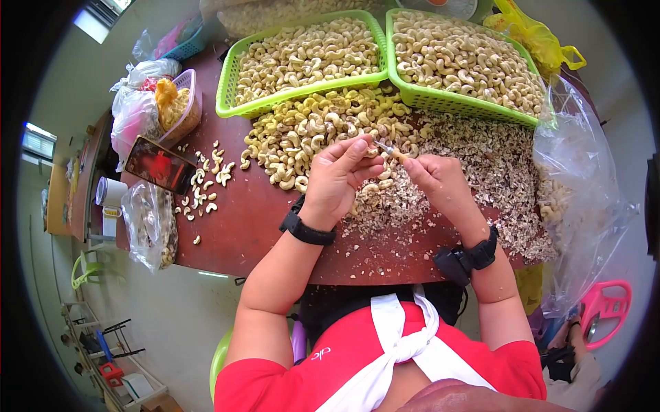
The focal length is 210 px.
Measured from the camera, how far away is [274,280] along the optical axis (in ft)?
0.880

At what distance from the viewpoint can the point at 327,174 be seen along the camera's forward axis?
245 millimetres

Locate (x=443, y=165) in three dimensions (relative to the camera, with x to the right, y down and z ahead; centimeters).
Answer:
(12.0, -4.8, 22.1)

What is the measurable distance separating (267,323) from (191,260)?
0.823 feet

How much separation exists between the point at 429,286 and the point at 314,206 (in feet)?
1.009

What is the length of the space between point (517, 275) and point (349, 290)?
91.0 cm

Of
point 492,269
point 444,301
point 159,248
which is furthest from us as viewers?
point 444,301

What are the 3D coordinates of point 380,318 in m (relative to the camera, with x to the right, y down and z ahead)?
(0.056, 0.152, 0.258)

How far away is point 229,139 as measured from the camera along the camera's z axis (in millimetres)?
388

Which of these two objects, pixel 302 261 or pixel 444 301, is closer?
pixel 302 261

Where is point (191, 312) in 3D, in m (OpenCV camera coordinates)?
(-0.823, 0.585, 0.851)

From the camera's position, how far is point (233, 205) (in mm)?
367

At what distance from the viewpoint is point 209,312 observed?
86.5 centimetres

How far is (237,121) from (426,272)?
474mm

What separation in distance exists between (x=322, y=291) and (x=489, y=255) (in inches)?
11.87

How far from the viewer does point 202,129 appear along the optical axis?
40.9 cm

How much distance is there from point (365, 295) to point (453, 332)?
0.186 meters

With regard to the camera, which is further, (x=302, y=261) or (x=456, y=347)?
(x=302, y=261)

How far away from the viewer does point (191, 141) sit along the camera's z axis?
406 mm

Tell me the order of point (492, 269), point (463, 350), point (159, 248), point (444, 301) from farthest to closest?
1. point (444, 301)
2. point (159, 248)
3. point (492, 269)
4. point (463, 350)

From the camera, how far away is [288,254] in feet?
0.880

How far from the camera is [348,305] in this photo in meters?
0.374
